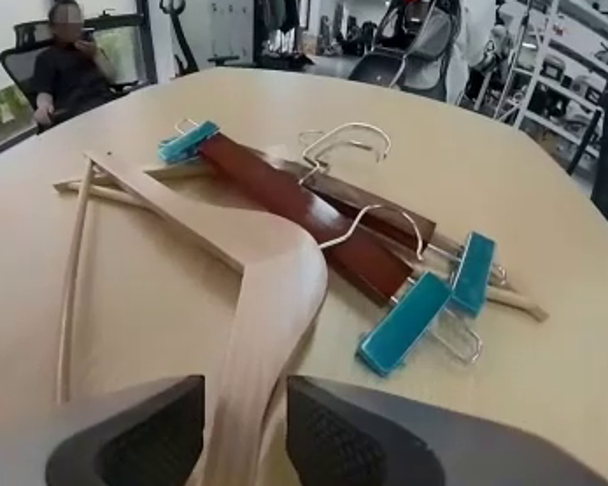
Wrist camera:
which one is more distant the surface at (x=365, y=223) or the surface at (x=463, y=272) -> the surface at (x=365, y=223)
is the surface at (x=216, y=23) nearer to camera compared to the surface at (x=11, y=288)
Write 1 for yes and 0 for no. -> 0
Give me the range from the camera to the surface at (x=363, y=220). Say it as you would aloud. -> twenty centimetres
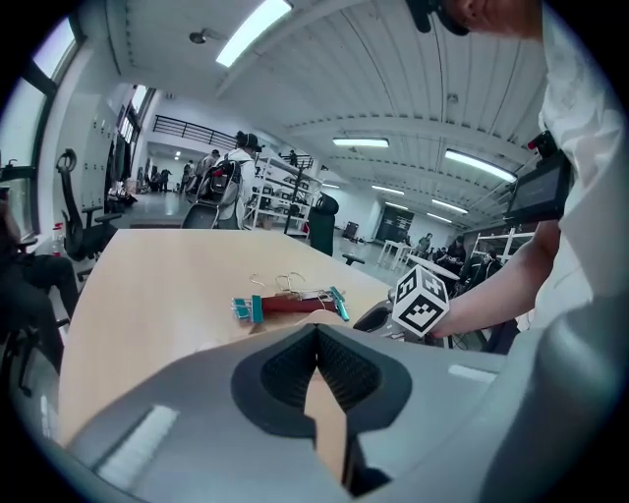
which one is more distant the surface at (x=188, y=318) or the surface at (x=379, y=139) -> the surface at (x=379, y=139)
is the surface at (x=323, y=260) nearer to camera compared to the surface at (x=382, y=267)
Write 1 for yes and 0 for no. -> 1
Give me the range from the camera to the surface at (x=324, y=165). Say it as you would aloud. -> four hundred sixty-six centimetres
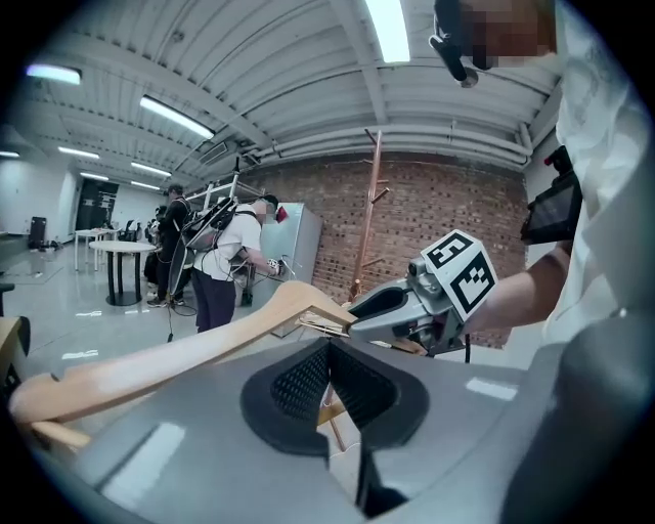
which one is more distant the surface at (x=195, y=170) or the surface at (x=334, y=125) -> the surface at (x=195, y=170)
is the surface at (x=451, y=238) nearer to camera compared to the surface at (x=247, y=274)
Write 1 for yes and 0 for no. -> 1
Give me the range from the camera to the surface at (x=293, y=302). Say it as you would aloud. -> seventeen centimetres
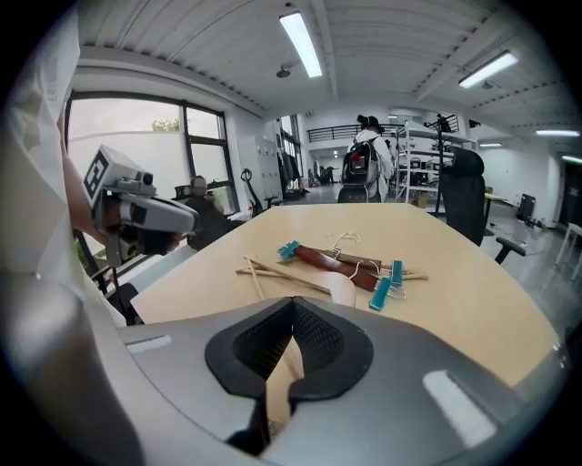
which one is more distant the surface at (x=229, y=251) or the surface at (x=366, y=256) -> the surface at (x=229, y=251)
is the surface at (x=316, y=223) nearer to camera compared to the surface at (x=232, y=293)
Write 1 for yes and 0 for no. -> 0
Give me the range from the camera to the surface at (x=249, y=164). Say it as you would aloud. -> two hundred forty-two centimetres
